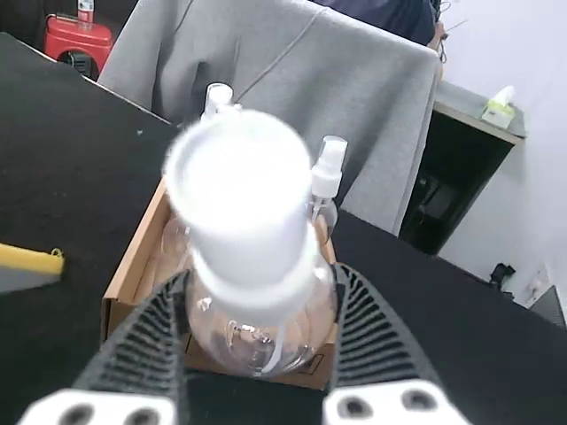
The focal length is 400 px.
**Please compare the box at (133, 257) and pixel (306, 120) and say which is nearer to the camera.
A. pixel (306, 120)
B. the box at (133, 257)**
B

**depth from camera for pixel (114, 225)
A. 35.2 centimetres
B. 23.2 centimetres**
A

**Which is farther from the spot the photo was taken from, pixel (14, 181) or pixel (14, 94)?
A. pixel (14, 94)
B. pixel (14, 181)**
A

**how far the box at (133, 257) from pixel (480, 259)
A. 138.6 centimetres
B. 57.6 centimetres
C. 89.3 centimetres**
A

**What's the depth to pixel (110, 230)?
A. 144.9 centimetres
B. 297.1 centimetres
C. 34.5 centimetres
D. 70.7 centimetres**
C

